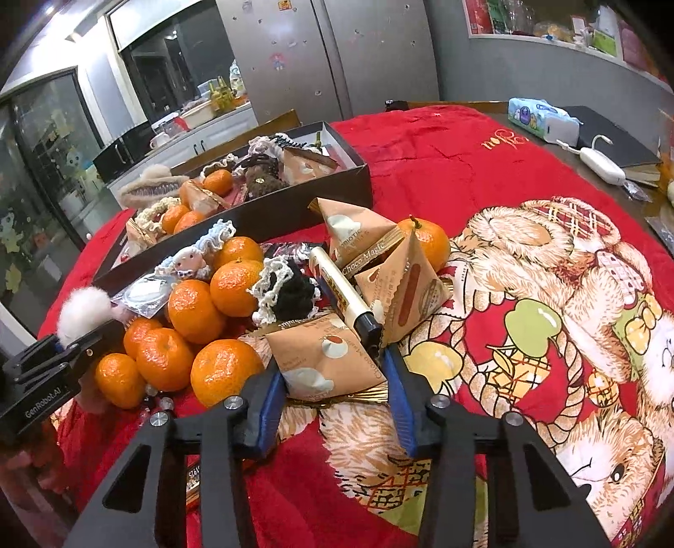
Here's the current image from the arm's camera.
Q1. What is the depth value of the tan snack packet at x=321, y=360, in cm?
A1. approximately 10.3 cm

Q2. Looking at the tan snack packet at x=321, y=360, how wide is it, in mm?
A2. approximately 35 mm

